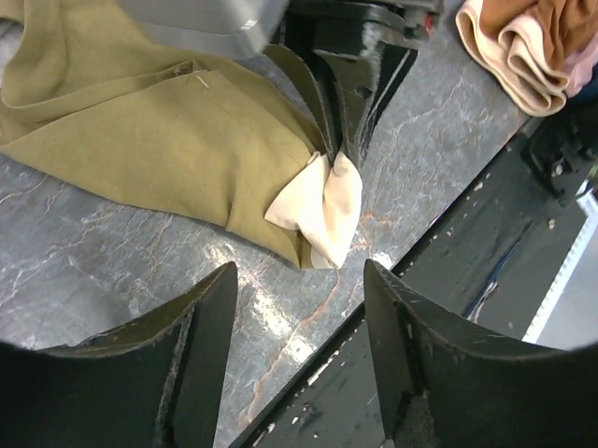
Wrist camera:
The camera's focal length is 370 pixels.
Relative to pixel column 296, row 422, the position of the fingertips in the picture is higher.
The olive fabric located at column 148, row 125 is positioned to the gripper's left.
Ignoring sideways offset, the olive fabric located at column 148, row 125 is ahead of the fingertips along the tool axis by 8.1 cm.
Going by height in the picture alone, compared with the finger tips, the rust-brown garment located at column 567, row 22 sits higher.
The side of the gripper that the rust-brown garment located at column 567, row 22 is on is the right.
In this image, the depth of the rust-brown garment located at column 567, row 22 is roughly 35.2 cm.
